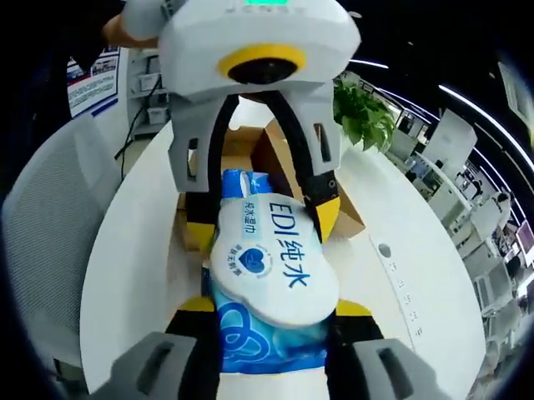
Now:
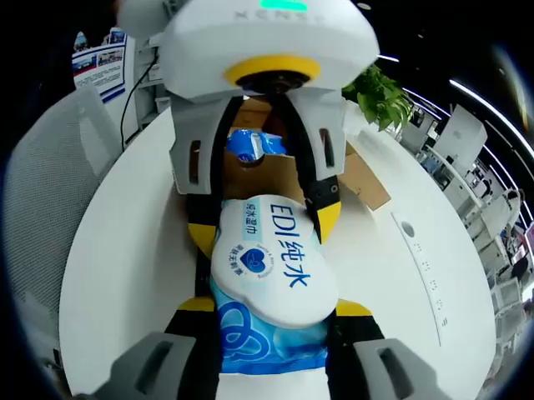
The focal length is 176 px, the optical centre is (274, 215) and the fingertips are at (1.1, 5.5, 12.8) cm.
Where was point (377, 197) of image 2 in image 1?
[353, 226]
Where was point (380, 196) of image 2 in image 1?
[357, 225]
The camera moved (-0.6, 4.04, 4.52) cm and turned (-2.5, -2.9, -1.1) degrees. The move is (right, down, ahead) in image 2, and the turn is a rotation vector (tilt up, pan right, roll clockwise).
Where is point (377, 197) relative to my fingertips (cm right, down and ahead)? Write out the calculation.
In image 1: (353, 226)
Lens distortion: too large to triangulate
Estimated depth ≈ 23.4 cm
Right of the camera ≈ 15.6 cm
Down from the camera ≈ -2.9 cm
Offset = (right, down, depth) - fingertips = (15.6, -2.9, 23.4) - (1.1, 5.5, 12.8) = (14.5, -8.4, 10.6) cm
Between the fingers? no
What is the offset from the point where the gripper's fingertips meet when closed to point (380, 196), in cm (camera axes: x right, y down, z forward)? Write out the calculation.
In image 1: (357, 225)
Lens distortion: too large to triangulate
Estimated depth ≈ 23.2 cm
Right of the camera ≈ 16.1 cm
Down from the camera ≈ -3.0 cm
Offset = (right, down, depth) - fingertips = (16.1, -3.0, 23.2) - (1.1, 5.5, 12.8) = (15.0, -8.5, 10.4) cm
Between the fingers? no
